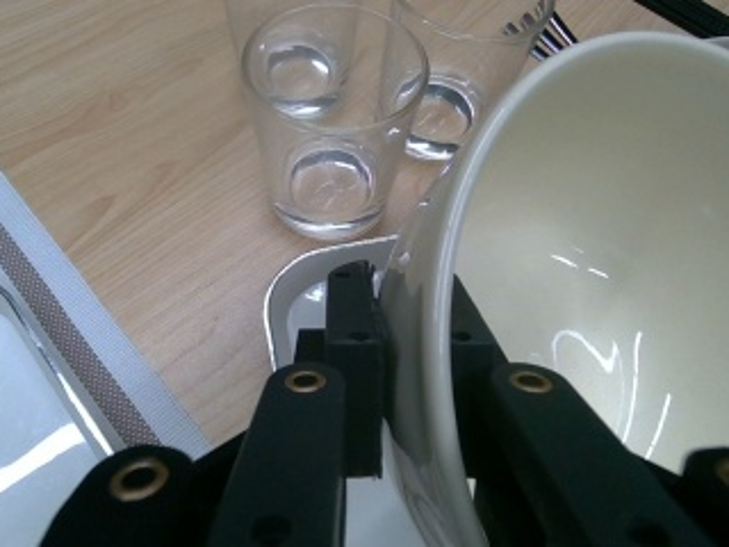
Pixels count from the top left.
camera to the cream bowl at pixel (629, 249) distance pls
Answer:
About 0.128 m from the camera.
Give the depth of the surface at (431, 356) relative to the camera.
Answer:
Depth: 0.071 m.
how far the surface at (201, 340) from the cream bowl at pixel (629, 249)
Answer:
roughly 0.172 m
